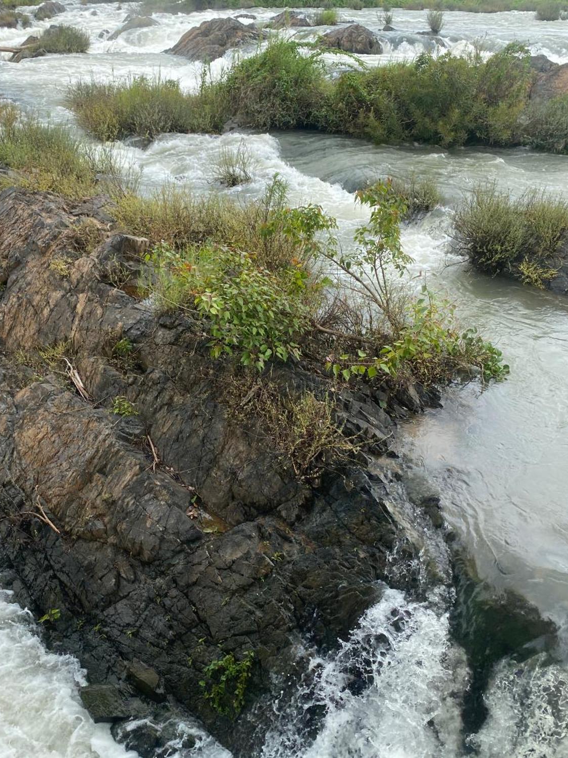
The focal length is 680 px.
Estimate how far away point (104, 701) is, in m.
4.449
